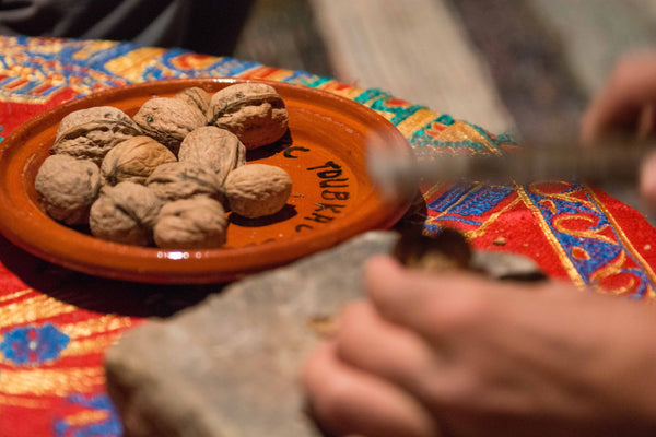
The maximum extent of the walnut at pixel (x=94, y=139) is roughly 42 mm.
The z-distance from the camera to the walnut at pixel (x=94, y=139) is 435 mm.
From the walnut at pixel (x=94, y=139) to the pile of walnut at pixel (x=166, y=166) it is 44 mm.
